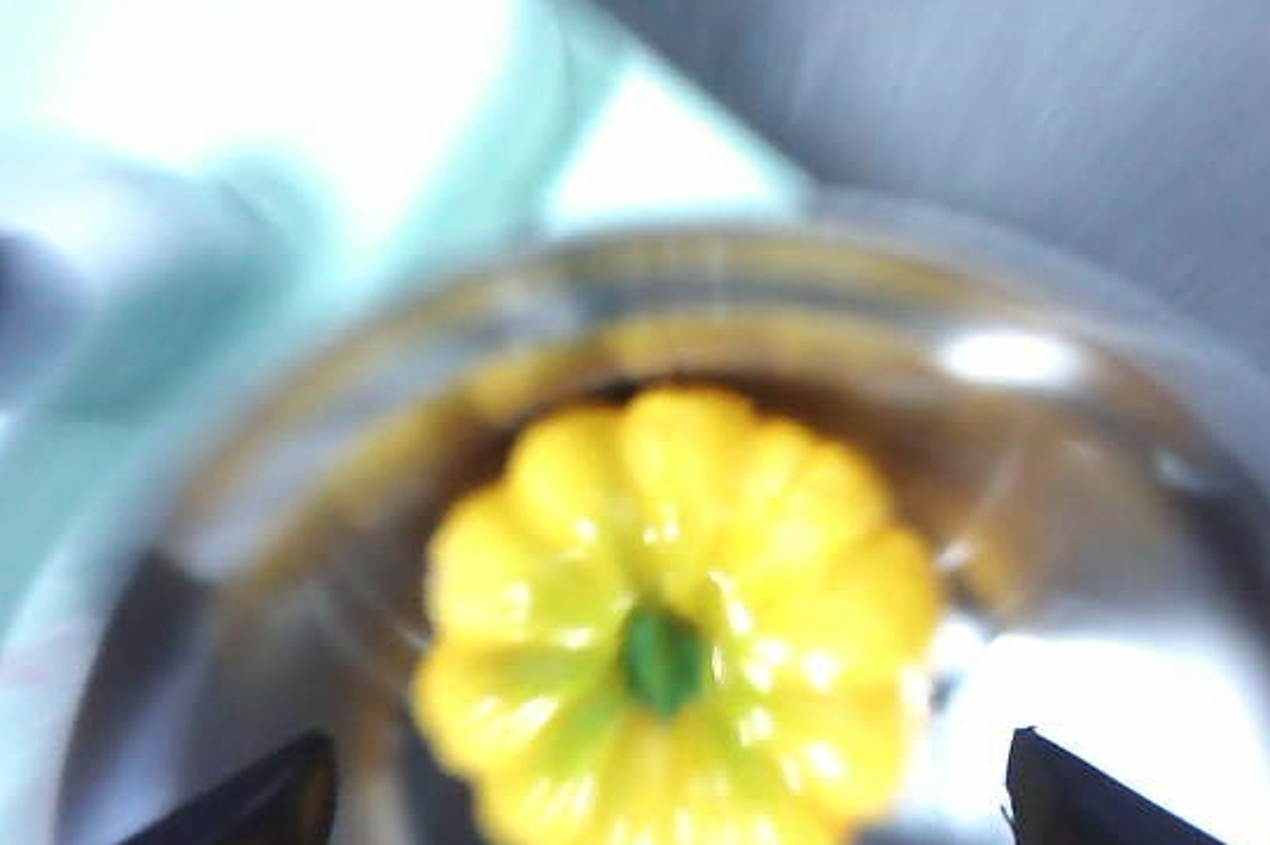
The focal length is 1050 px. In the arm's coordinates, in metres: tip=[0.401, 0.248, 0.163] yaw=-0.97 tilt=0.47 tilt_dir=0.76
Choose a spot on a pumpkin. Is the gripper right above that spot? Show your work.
Pumpkin: pixel (673, 643)
Where the gripper would land: (687, 745)
Offset right in the image ~ -0.002 m
Offset up in the image ~ 0.013 m
Image right, in the arm's axes = (cos(yaw), sin(yaw)) = (cos(-0.97), sin(-0.97)) = (0.565, -0.825)
Image up, in the arm's axes = (-sin(yaw), cos(yaw)) = (0.825, 0.565)
Move = offset right * image right + offset up * image up = -0.002 * (0.565, -0.825) + 0.013 * (0.825, 0.565) = (0.010, 0.009) m
Target = tip + move = (0.401, 0.248) + (0.010, 0.009) = (0.411, 0.257) m
Length of the move = sqrt(0.010**2 + 0.009**2) = 0.013 m
Lined up (within 0.02 m)? 0.013 < 0.02, so yes
